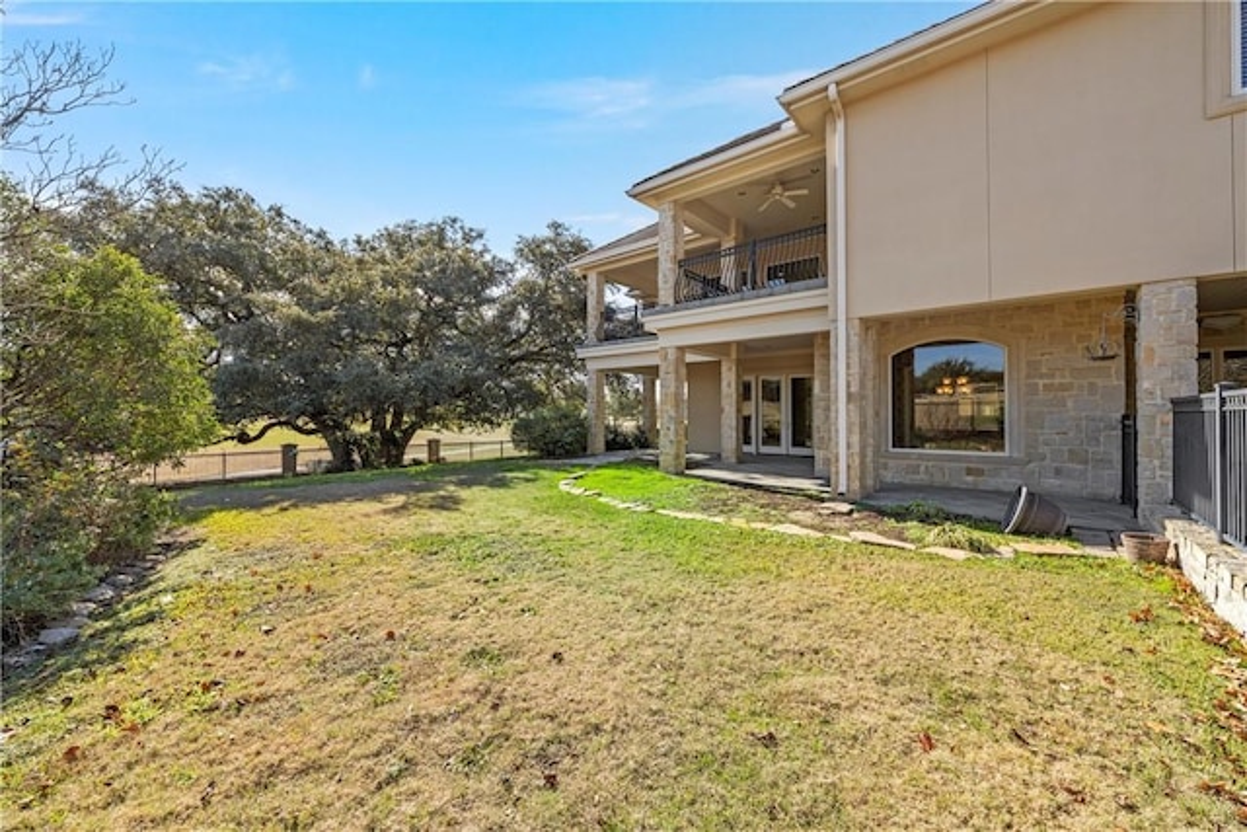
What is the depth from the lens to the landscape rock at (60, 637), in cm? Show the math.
Opposite edges: (38, 637), (78, 633)
Actual size across the view ≈ 31.7 cm
Size in pixels = √((78 - 38)² + (637 - 633)²) = 40 px
Focal length ≈ 510 px
Depth = focal length · actual size / size in pixels = 510 · 31.7 / 40 = 404.2 cm
